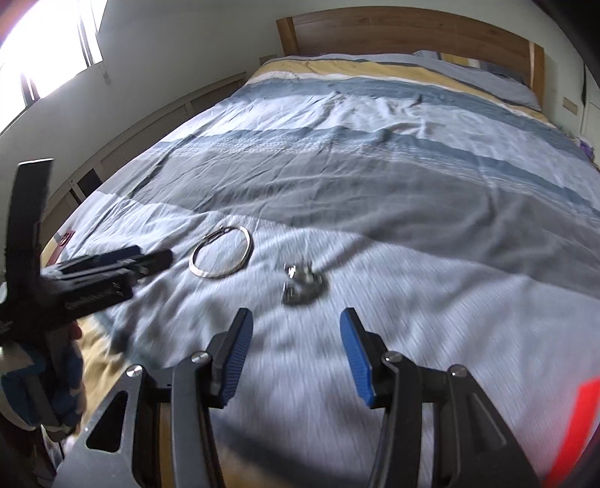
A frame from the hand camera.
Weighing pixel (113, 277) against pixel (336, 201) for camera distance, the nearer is pixel (113, 277).
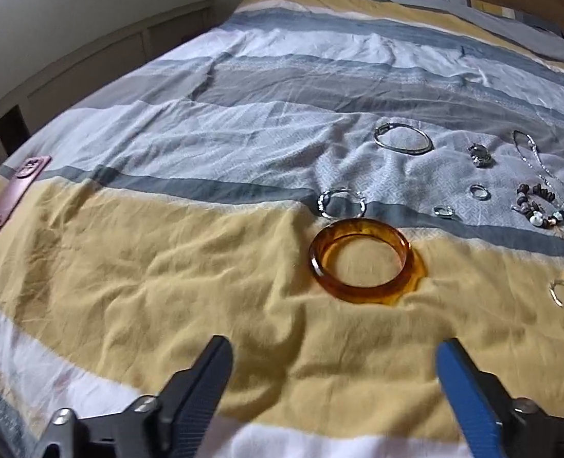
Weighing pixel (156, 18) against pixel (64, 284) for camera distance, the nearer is pixel (64, 284).
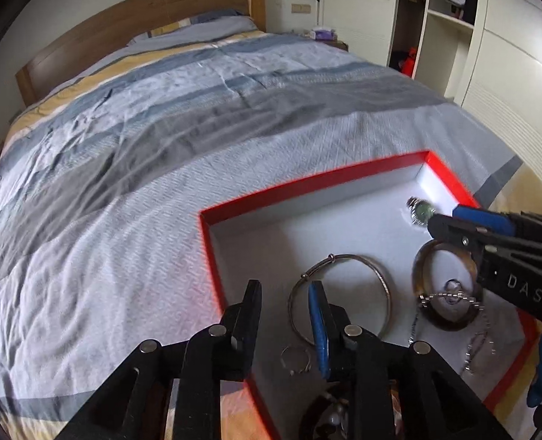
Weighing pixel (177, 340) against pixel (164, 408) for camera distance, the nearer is pixel (164, 408).
